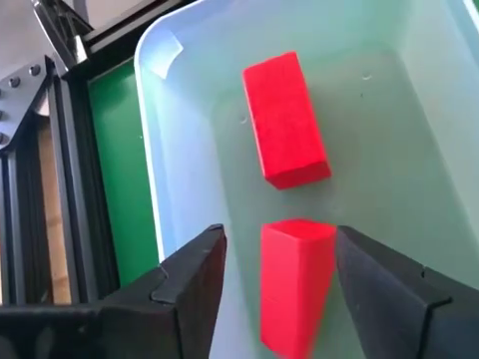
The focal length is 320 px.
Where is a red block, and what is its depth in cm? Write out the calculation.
Pixel: (297, 274)
Edges: (261, 288), (329, 290)
Apparent span = √((329 - 261)² + (290 - 288)²) = 68 px
Actual span ≈ 3.1 cm
Distance = focal length × actual span / apparent span = 320 × 3.1 / 68 = 14.6 cm
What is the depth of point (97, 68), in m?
0.249
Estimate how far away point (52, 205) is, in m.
0.238
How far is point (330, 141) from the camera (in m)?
0.181
